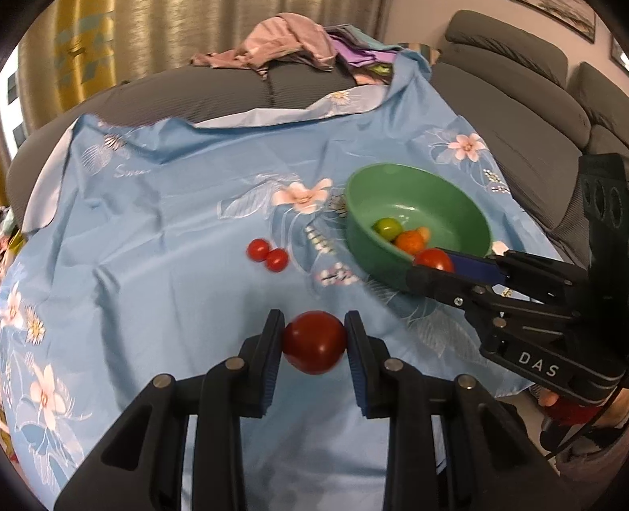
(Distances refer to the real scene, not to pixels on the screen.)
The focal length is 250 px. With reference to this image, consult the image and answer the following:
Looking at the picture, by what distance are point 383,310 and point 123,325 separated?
0.294m

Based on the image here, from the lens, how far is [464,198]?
1.030ft

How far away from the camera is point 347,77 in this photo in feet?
1.958

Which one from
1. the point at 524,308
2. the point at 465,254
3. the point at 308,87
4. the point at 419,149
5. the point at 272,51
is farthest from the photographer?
the point at 419,149

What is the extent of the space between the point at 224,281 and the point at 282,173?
0.229m

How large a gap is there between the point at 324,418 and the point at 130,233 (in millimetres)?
328

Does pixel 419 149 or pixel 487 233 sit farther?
pixel 419 149

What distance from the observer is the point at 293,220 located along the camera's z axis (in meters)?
0.308

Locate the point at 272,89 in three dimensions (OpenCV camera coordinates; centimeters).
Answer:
(-11.0, -43.0, 52.5)

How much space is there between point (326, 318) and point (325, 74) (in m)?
0.704

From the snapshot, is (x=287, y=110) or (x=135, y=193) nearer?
(x=135, y=193)

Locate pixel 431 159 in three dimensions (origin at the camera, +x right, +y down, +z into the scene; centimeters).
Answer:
(31.7, -26.3, 57.9)

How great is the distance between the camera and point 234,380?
0.068 meters

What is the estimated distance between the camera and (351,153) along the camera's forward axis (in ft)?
1.672

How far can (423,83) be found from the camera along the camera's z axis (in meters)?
0.590

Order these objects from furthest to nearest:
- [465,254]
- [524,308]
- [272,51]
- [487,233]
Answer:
[272,51]
[487,233]
[465,254]
[524,308]

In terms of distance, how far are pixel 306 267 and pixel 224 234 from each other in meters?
0.122

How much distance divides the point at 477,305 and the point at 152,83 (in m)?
0.689

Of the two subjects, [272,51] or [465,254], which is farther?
[272,51]

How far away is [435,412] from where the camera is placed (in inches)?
2.42

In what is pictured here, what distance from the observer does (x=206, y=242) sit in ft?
0.994

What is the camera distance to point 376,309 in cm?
23.2

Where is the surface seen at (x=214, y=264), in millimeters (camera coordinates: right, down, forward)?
(-124, 11, 287)
